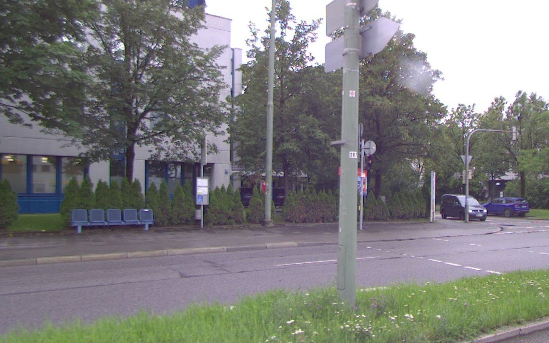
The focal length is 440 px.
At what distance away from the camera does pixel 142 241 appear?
13.9m

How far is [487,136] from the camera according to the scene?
125 ft

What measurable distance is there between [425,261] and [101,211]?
11808mm

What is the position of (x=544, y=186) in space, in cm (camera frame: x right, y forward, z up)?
(3051, 4670, -153)

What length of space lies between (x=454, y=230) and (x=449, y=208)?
13.8m

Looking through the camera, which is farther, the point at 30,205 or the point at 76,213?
the point at 30,205

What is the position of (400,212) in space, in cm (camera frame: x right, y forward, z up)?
(687, 2329, -215)

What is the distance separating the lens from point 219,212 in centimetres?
1854

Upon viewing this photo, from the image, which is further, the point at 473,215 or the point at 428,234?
the point at 473,215

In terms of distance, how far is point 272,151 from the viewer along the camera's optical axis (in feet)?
68.0

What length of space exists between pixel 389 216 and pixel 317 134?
645 centimetres

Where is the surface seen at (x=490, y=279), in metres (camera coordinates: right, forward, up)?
(2.99, 5.73, -1.43)

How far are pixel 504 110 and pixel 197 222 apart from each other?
33.0 metres

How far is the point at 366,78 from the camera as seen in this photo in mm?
4498

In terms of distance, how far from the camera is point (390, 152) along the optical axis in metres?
23.3

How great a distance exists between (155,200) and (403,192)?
1314 centimetres

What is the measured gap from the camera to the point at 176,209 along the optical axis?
17.7 meters

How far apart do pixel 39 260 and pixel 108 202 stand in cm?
558

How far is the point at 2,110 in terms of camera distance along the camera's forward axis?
61.0ft

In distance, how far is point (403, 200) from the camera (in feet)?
76.3

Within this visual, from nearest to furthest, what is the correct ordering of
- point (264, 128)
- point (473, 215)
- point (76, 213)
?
point (76, 213)
point (264, 128)
point (473, 215)

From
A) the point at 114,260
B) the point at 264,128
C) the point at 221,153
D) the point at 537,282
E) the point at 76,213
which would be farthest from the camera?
the point at 221,153
